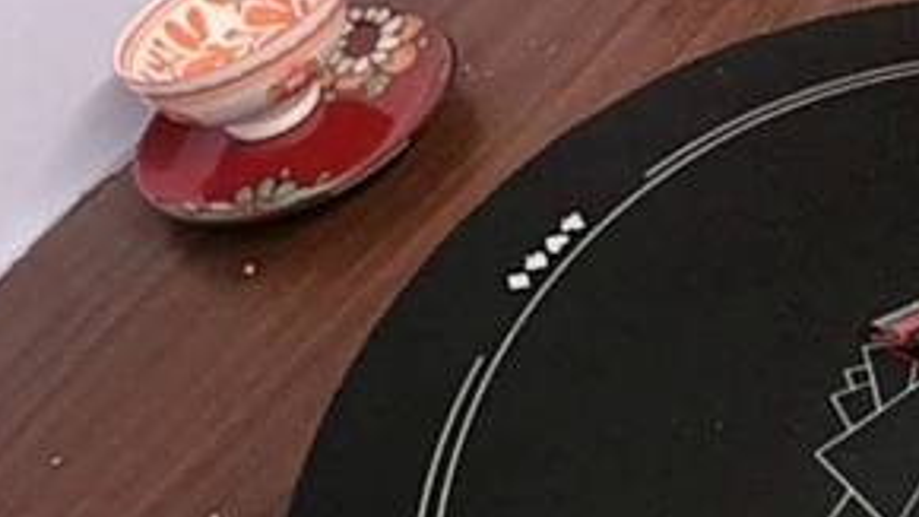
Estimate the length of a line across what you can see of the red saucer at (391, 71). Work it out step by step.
Real size ≈ 15.1 cm
Opposite edges: (155, 208), (449, 45)
Size in pixels = √((449 - 155)² + (208 - 45)²) = 336 px
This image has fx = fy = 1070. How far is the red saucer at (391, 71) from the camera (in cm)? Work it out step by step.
Depth = focal length × real size / size in pixels = 1070 × 15.1 / 336 = 48.1 cm
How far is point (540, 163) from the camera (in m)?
0.416
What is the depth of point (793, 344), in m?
0.313
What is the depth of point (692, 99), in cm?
40.8
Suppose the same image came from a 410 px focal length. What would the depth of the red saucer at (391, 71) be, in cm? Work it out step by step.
Depth = focal length × real size / size in pixels = 410 × 15.1 / 336 = 18.4 cm
